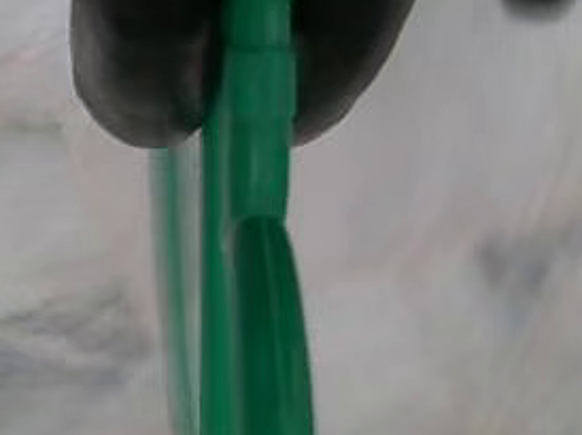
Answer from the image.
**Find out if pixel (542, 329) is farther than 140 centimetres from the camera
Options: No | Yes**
No

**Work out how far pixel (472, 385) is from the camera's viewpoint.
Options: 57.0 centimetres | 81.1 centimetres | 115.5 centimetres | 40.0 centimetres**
81.1 centimetres

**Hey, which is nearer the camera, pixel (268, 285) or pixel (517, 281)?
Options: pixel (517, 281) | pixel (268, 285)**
pixel (268, 285)

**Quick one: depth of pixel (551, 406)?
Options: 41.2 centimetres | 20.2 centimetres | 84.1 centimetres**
84.1 centimetres

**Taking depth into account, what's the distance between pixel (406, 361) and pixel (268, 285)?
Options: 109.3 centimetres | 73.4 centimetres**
73.4 centimetres

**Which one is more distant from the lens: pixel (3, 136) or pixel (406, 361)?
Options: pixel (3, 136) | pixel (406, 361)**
pixel (406, 361)

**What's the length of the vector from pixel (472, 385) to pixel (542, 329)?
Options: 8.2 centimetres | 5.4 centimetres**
8.2 centimetres

